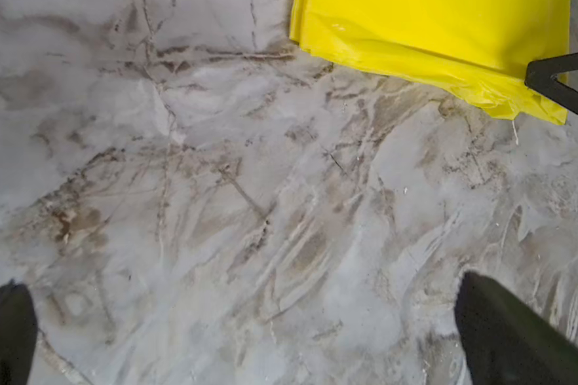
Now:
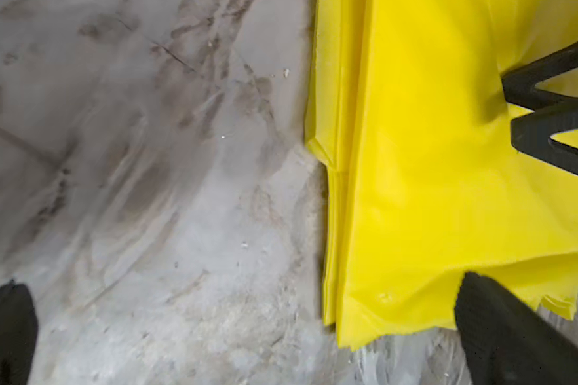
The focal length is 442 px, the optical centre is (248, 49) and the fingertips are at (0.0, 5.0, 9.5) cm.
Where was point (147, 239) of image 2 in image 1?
[307, 285]
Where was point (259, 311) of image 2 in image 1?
[374, 370]
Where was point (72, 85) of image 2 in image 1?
[277, 167]
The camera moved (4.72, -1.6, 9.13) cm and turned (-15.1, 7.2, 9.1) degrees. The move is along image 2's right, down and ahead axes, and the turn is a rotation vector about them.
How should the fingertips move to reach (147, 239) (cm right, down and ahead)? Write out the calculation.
Match in image 1: (307, 285)
Lens distortion: small
Without the rotation = (307, 285) rotated by (15.1, -7.2, -9.1) degrees = (272, 143)
Shift in x = 272 - 147 = 125 px
Pixels from centre = 272 - 248 = 24 px
Depth = (focal length * move right - pixels from centre * move ahead) / shift = (442 * 4.72 - 24 * 9.13) / 125 = (2086.24 - 219.12) / 125 = 1867.12 / 125 = 14.9 cm
Right of the camera: about -3.4 cm
Down from the camera: about 6.0 cm
From the fingertips = (right, down, depth) - fingertips = (-3.4, 6.0, 14.9) - (0.0, 5.0, 9.5) = (-3.4, 1.0, 5.4) cm
Would the fingertips close on that exact spot? no
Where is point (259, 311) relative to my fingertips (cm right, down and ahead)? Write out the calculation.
Match in image 1: (374, 370)
Lens distortion: small
Without the rotation = (374, 370) rotated by (15.1, -7.2, -9.1) degrees = (336, 196)
Shift in y = 196 - 311 = -115 px
Pixels from centre = 196 - 49 = 147 px
Depth = (focal length * move down - pixels from centre * move ahead) / shift = (442 * (-1.6) - 147 * 9.13) / (-115) = (-707.2 - 1342.11) / (-115) = -2049.31 / (-115) = 17.8 cm
Right of the camera: about 0.4 cm
Down from the camera: about 9.9 cm
From the fingertips = (right, down, depth) - fingertips = (0.4, 9.9, 17.8) - (0.0, 5.0, 9.5) = (0.4, 4.9, 8.3) cm
Would the fingertips close on that exact spot? no
